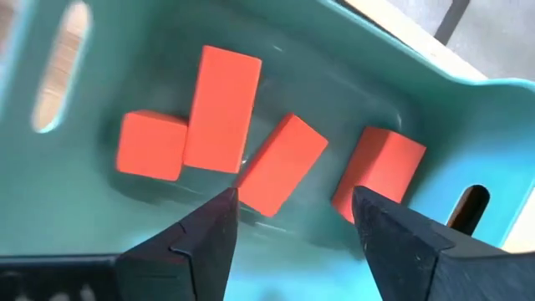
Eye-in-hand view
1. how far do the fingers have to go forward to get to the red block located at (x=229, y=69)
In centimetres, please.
about 4.4 centimetres
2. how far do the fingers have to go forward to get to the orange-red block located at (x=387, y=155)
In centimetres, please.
about 5.9 centimetres
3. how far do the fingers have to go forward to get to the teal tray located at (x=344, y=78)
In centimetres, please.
about 8.9 centimetres
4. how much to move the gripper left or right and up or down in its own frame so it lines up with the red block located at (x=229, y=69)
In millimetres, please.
32 millimetres left, then 46 millimetres up
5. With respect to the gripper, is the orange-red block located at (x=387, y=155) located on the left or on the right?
right
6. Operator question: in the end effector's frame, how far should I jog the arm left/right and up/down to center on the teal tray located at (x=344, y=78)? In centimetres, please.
3.7 centimetres right, then 3.8 centimetres up
